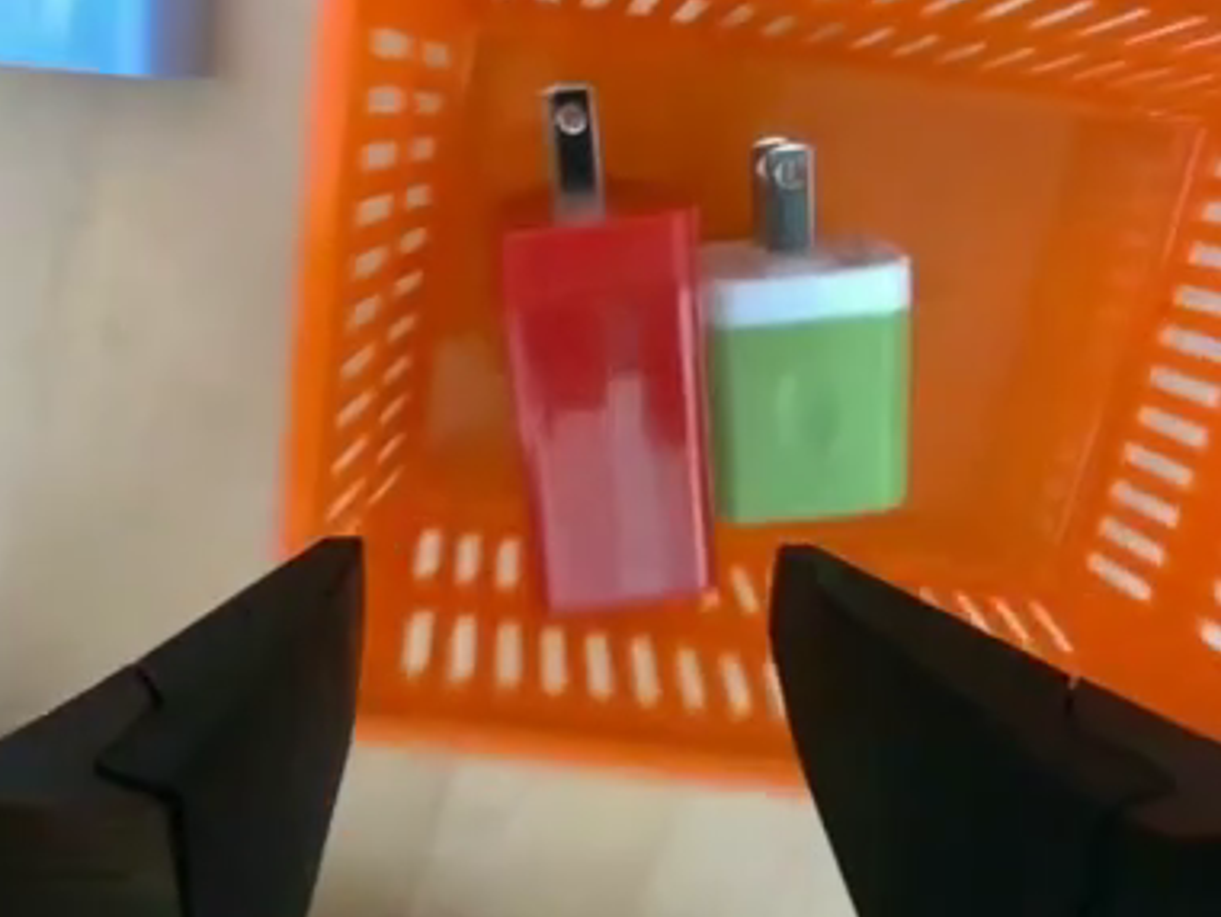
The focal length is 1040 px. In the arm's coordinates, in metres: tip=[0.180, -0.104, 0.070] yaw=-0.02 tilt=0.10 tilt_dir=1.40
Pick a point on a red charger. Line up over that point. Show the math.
Red charger: at (600, 402)
Spot straight below the gripper: (538, 481)
Gap right in the picture ≈ 0.008 m
Gap up in the picture ≈ 0.011 m
Picture right, in the arm's axes = (cos(yaw), sin(yaw)) = (cos(-0.02), sin(-0.02)) = (1.000, -0.020)
Picture up, in the arm's axes = (-sin(yaw), cos(yaw)) = (0.020, 1.000)
Move = gap right * picture right + gap up * picture up = 0.008 * (1.000, -0.020) + 0.011 * (0.020, 1.000) = (0.008, 0.011) m
New position = tip + move = (0.180, -0.104) + (0.008, 0.011) = (0.188, -0.093) m
Distance to move = sqrt(0.008^2 + 0.011^2) = 0.014 m
Lined up before the move (within 0.02 m)? 0.014 < 0.02, so yes
